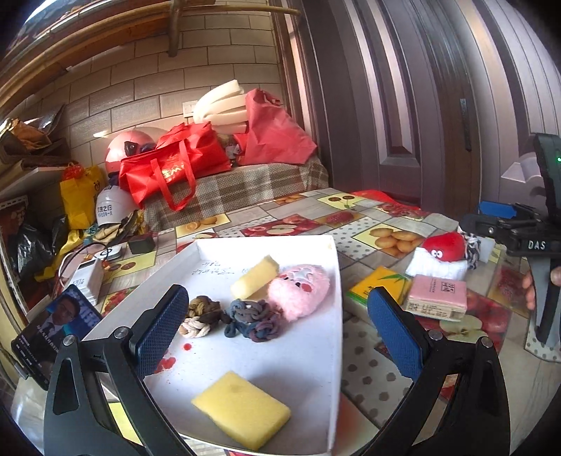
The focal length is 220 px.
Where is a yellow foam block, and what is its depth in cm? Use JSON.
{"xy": [256, 279], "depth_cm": 23.0}
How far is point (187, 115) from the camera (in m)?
0.90
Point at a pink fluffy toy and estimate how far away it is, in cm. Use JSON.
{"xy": [302, 291], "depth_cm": 21.2}
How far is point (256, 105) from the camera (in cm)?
70.4
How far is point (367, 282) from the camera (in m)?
0.22
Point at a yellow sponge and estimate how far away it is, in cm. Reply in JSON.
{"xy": [242, 409], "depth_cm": 10.4}
